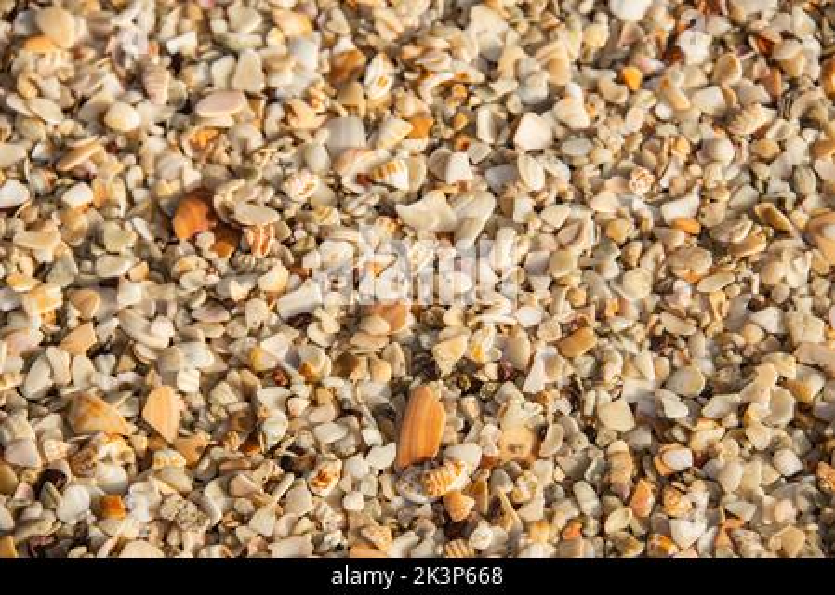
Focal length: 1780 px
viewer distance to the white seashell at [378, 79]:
46 centimeters
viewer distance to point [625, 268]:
44 centimeters
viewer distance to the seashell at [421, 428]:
41 centimeters
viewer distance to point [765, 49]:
47 centimeters
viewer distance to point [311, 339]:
43 centimeters
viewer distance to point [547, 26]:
47 centimeters
